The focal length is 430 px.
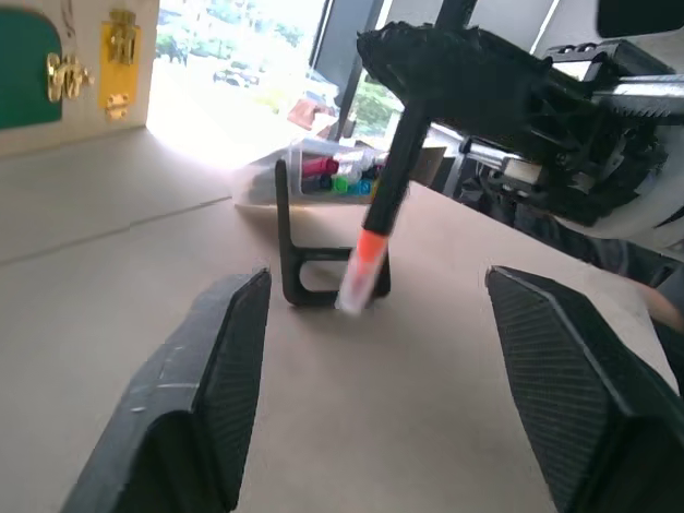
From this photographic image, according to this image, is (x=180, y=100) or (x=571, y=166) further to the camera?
(x=180, y=100)

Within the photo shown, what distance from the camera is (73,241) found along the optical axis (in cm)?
24.2

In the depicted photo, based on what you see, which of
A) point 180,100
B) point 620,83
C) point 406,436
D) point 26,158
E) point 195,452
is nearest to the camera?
point 195,452

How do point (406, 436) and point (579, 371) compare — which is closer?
point (579, 371)

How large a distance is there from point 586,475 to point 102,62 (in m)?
0.394

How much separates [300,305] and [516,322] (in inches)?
7.21

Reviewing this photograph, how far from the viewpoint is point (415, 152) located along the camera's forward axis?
0.450ft

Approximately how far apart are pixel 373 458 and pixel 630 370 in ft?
0.454

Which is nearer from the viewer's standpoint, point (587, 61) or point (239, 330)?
point (239, 330)

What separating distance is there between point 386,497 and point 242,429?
117mm

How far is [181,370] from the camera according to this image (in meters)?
0.062

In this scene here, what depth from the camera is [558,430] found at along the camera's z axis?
0.230 feet

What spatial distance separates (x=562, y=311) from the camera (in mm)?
72

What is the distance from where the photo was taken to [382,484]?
16.9 centimetres

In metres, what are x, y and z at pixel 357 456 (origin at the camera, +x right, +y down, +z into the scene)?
(0.006, 0.083, 0.177)

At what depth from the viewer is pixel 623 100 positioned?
0.138 m

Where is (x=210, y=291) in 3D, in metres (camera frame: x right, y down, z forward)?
(-0.025, 0.007, 0.082)

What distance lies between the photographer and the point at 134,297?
8.64 inches

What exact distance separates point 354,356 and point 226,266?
0.100m

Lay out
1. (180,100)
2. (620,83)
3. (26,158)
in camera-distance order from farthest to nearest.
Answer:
(180,100)
(26,158)
(620,83)

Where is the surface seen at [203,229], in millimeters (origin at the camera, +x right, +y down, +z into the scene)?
(-97, -19, 302)

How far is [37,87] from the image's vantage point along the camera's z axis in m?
0.288

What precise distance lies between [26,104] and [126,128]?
0.372 feet
